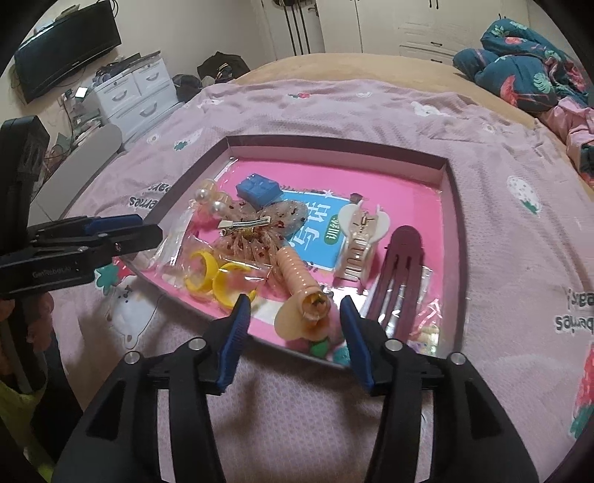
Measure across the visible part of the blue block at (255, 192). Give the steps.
Real span: about 3.4 cm
Edges: (245, 200), (272, 180)
Span in pixels = sqrt((272 - 245)^2 + (200 - 180)^2) = 34 px
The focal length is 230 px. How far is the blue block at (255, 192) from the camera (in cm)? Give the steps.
Distance from the camera = focal length * real span / span in pixels = 230 * 3.4 / 34 = 23.0 cm
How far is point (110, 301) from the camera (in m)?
0.194
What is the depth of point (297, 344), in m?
0.125
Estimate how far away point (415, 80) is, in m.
0.552
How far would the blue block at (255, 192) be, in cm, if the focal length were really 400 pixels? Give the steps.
Distance from the camera = focal length * real span / span in pixels = 400 * 3.4 / 34 = 40.0 cm
